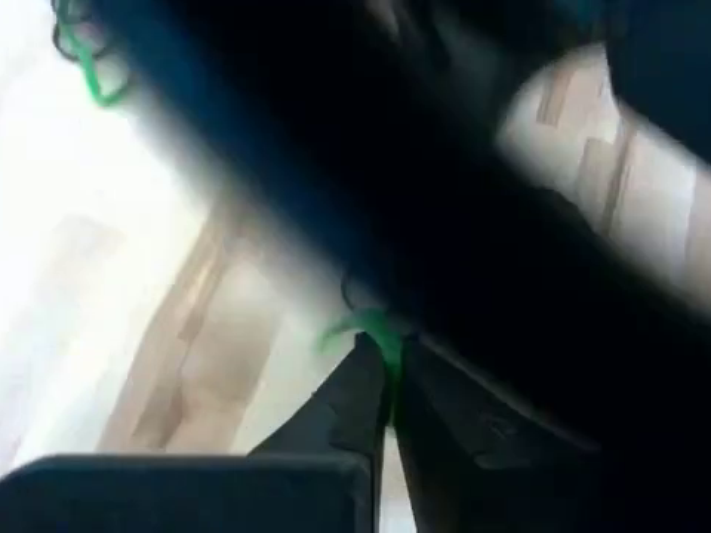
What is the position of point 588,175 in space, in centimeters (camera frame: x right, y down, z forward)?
(11.7, -4.6, 24.3)

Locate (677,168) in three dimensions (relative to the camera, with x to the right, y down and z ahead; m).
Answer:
(0.163, -0.050, 0.245)

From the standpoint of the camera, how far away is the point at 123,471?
0.113 feet

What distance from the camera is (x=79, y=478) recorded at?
34 mm

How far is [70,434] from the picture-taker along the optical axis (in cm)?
20.3

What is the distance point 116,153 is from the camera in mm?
247

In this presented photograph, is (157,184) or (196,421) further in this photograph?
(157,184)

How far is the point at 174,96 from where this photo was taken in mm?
258

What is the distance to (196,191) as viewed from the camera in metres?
0.240

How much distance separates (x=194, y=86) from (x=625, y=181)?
231 mm

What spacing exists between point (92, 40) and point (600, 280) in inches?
11.85

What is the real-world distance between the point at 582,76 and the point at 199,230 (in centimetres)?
22.0

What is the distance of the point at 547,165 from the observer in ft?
0.805

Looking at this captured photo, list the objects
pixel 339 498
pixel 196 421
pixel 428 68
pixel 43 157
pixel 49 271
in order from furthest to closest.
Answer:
pixel 43 157
pixel 49 271
pixel 196 421
pixel 428 68
pixel 339 498

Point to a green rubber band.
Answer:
(368, 329)

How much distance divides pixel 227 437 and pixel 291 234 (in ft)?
0.317

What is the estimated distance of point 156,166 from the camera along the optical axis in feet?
0.802

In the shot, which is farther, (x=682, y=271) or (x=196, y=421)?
(x=682, y=271)
